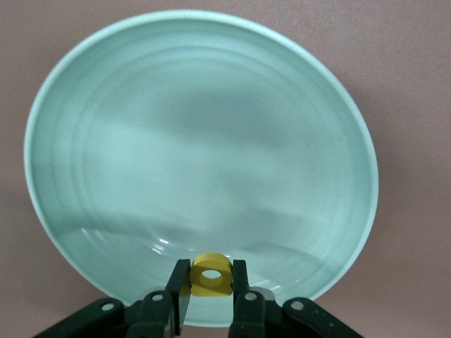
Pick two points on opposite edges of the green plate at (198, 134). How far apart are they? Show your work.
Real size ≈ 18.6 cm
Opposite edges: (24, 157), (375, 157)
Apparent size = 375 − 24 = 351 px
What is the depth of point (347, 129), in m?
0.138
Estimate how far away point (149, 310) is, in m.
0.106
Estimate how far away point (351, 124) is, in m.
0.134
